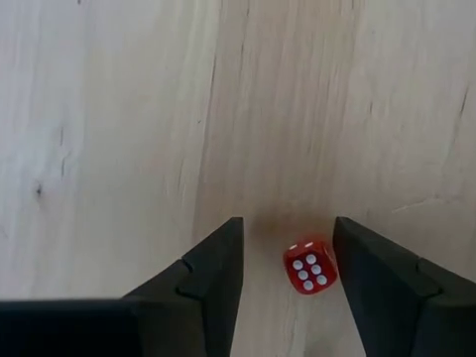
depth of the small red die 10.2 cm
how far left or right do the fingers have to go to be in line with the small red die 0.4 cm right
In the wrist camera, up or down from the end effector centerline, how far is the small red die? 0.8 cm down
